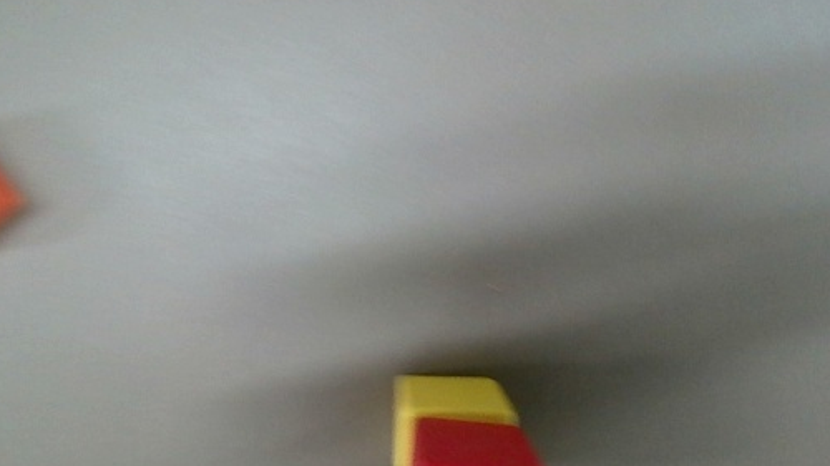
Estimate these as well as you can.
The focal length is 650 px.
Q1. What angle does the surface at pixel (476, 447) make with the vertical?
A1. Approximately 1 deg

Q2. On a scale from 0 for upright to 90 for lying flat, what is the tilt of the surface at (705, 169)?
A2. Approximately 90 deg

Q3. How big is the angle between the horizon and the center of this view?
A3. Approximately 83 deg

